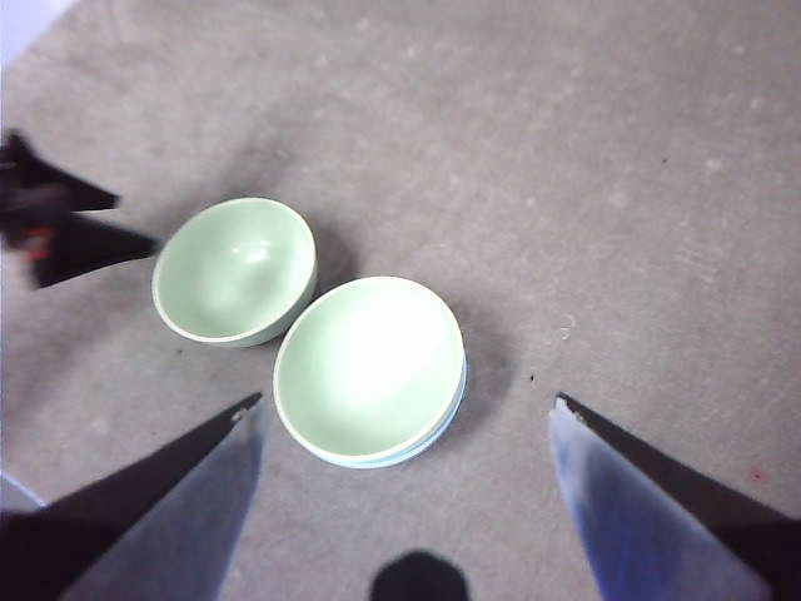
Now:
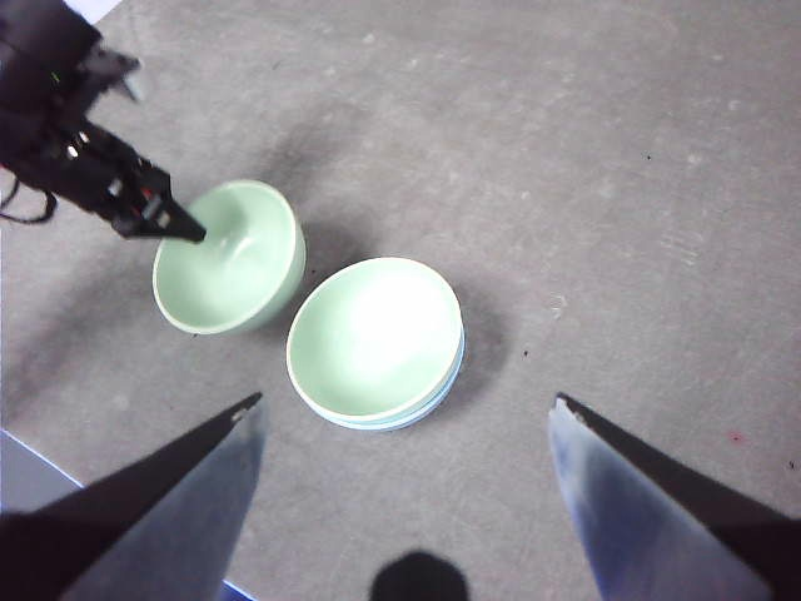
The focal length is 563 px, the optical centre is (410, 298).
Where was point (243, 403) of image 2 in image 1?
on the gripper
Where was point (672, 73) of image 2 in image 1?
[690, 66]
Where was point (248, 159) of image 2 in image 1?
[235, 159]
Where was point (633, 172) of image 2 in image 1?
[648, 177]
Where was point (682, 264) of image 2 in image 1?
[700, 281]
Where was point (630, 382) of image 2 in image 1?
[643, 412]
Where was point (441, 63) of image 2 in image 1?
[440, 53]
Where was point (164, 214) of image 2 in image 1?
moved
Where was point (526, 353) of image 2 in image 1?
[532, 378]
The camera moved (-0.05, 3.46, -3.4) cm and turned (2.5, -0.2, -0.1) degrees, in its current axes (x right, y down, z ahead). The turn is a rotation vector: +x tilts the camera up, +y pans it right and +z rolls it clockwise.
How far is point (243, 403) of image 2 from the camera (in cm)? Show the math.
Same point in image 1: it moves with the camera, so can't triangulate
Estimated depth ≈ 11.7 cm
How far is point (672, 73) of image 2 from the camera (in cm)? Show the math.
Same point in image 1: (690, 66)
Lens distortion: small
Without the rotation = (690, 66) rotated by (-2.5, 0.2, 0.1) degrees = (688, 94)
Disparity in y = 94 - 73 = 21 px
Pixels from centre = 94 - 298 = -204 px
Depth = (focal length · move down - pixels from centre · move ahead) / disparity = (563 · 3.46 - (-204) · (-3.4)) / 21 = (1947.98 - 693.6) / 21 = 1254.38 / 21 = 59.7 cm
